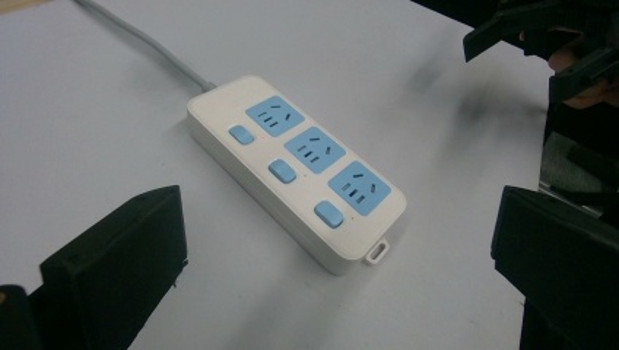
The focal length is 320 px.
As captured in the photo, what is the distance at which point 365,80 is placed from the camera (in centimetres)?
34.2

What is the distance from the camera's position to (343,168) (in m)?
0.223

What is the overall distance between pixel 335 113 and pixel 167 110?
0.148 metres

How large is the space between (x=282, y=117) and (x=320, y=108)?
0.070 metres

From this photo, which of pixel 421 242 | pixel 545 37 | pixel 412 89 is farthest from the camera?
pixel 412 89

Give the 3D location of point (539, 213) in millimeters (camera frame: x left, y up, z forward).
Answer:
(-52, -9, 72)

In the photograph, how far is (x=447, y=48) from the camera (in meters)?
0.419

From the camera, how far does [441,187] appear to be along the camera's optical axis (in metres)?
0.272

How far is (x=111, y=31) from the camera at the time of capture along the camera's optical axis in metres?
0.308

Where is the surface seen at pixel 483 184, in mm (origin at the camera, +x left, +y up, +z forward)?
(-157, -8, 284)

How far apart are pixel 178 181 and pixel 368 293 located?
0.495 ft

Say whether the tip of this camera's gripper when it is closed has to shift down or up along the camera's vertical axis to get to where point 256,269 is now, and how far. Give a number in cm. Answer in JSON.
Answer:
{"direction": "down", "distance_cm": 5.1}

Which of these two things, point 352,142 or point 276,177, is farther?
point 352,142

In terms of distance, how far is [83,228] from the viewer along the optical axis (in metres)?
0.193

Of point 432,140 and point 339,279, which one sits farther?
point 432,140

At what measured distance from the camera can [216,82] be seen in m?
0.294

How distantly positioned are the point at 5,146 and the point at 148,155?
0.298 ft

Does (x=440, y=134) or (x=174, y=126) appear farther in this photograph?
(x=440, y=134)

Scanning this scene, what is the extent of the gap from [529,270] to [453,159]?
0.783 ft

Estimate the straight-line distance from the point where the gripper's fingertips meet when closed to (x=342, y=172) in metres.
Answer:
0.108

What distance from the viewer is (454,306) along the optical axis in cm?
21.0

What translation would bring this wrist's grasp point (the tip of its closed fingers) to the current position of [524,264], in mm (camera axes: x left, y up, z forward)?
(-42, -14, -38)

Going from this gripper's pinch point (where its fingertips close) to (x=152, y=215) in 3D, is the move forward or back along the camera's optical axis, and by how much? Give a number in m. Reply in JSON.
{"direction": "back", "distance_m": 0.041}

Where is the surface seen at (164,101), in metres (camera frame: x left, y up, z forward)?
(0.123, 0.063, 0.267)

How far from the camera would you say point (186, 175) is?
0.749 ft

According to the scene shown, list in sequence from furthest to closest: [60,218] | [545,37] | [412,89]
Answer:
[412,89], [545,37], [60,218]

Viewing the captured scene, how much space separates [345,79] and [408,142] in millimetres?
97
